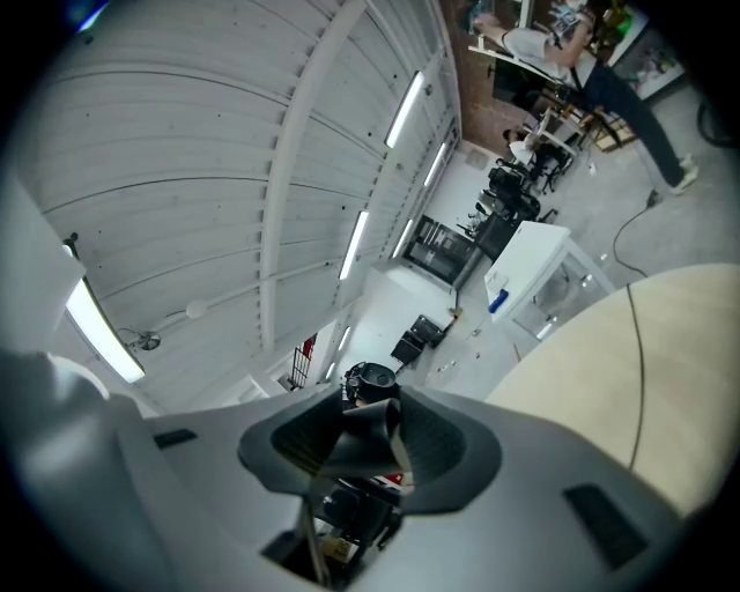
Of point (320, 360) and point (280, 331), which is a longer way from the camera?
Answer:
Point (320, 360) lies farther out.
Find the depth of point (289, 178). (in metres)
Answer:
It's about 1.35 m away.
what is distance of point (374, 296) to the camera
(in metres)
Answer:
It's roughly 4.95 m from the lens.
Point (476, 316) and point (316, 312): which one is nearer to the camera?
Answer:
point (476, 316)
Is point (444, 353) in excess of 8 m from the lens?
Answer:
no
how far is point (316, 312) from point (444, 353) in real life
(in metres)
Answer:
Just about 3.08 m.
